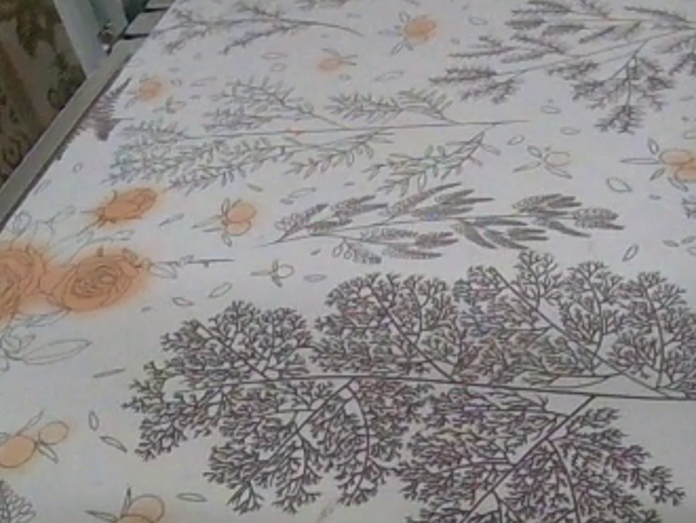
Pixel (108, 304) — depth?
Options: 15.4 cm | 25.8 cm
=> 25.8 cm
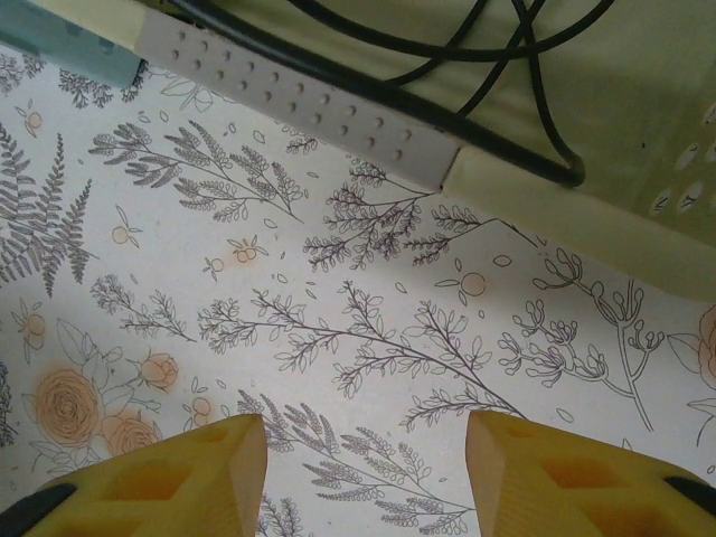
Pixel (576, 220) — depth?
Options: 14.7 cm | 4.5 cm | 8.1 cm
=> 8.1 cm
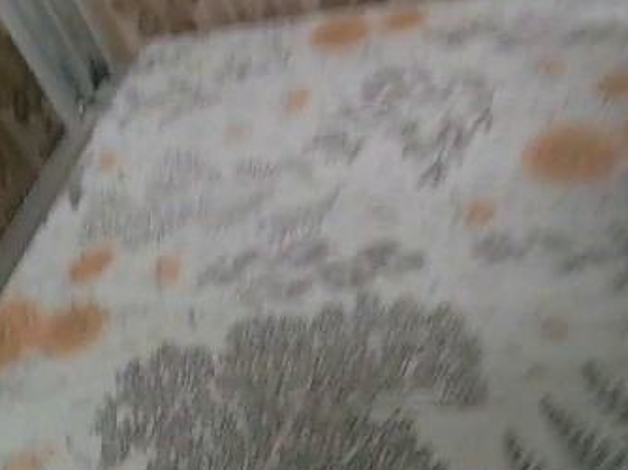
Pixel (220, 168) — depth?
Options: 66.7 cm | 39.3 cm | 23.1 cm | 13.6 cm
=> 39.3 cm
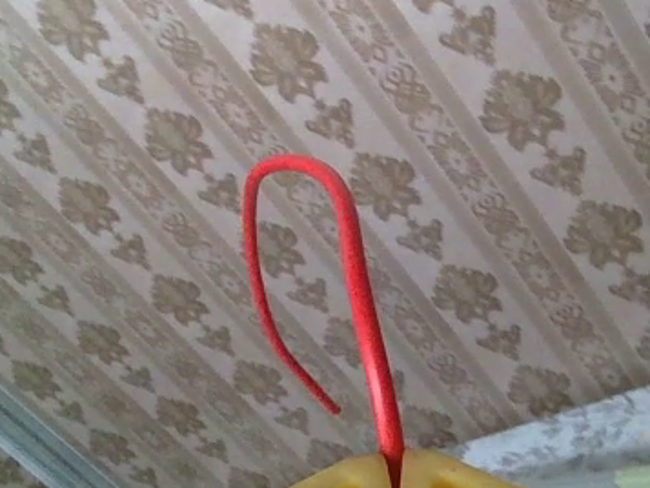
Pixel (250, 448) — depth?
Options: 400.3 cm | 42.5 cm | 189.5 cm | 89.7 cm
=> 89.7 cm
